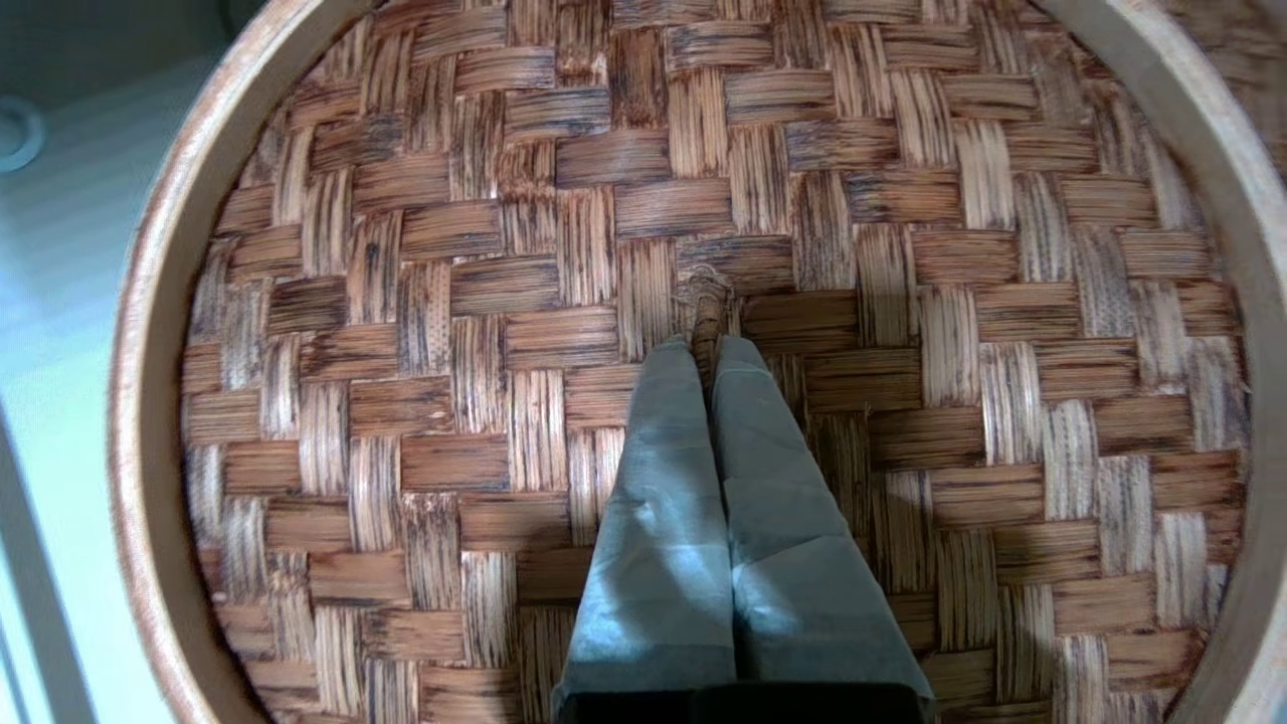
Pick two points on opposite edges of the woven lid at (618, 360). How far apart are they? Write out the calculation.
True span ≈ 25.0 cm
Opposite edges: (183, 363), (1239, 358)
Apparent span = √((1239 − 183)² + (363 − 358)²) = 1056 px
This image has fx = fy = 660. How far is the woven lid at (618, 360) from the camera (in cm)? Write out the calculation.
Distance from the camera = focal length × true span ÷ apparent span = 660 × 25.0 ÷ 1056 = 15.6 cm
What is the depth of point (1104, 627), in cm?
14.3
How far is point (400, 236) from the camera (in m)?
0.162
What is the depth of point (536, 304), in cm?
15.8
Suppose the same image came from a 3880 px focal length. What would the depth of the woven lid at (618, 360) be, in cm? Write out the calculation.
Distance from the camera = focal length × true span ÷ apparent span = 3880 × 25.0 ÷ 1056 = 91.9 cm
